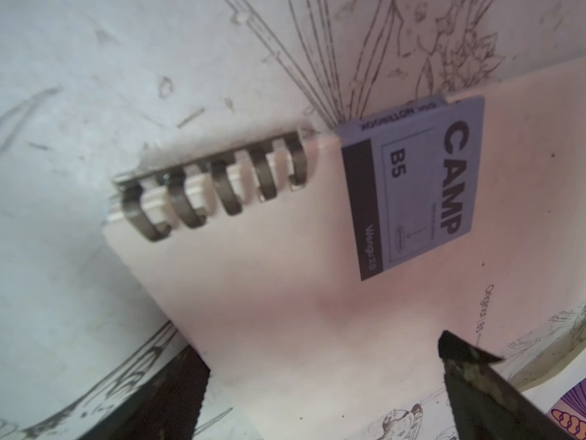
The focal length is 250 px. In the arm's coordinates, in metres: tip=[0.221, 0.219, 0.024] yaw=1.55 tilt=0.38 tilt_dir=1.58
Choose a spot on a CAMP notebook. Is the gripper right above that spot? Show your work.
CAMP notebook: at (320, 285)
Going straight down, the gripper lands at: (315, 333)
Error right in the image ~ 0.002 m
Error up in the image ~ 0.024 m
Image right, in the arm's axes = (cos(yaw), sin(yaw)) = (cos(1.55), sin(1.55)) = (0.021, 1.000)
Image up, in the arm's axes = (-sin(yaw), cos(yaw)) = (-1.000, 0.021)
Move = error right * image right + error up * image up = 0.002 * (0.021, 1.000) + 0.024 * (-1.000, 0.021) = (-0.024, 0.003) m
New position = tip + move = (0.221, 0.219) + (-0.024, 0.003) = (0.197, 0.222) m
Distance to move = sqrt((-0.024)**2 + 0.003**2) = 0.024 m
Lined up (within 0.02 m)? 0.024 >= 0.02, so no
